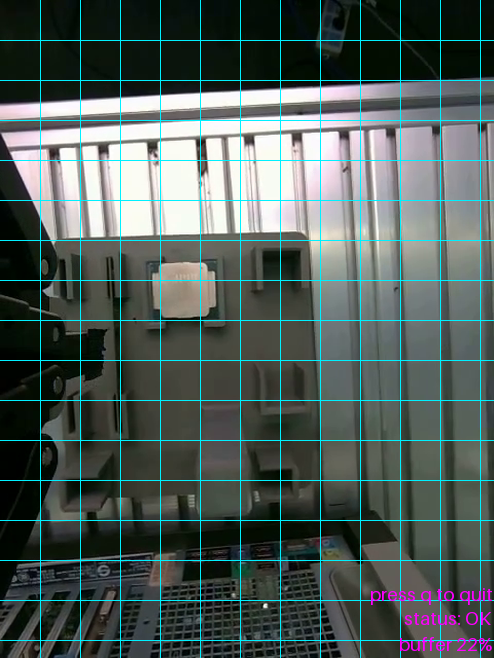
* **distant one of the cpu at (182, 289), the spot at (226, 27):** The spot at (226, 27)
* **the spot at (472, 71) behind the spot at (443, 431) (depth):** 79 cm
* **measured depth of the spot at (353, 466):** 36 cm
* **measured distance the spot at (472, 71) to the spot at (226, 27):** 71 cm
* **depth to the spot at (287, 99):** 33 cm
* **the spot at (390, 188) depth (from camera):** 34 cm
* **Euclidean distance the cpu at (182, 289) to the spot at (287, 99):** 18 cm
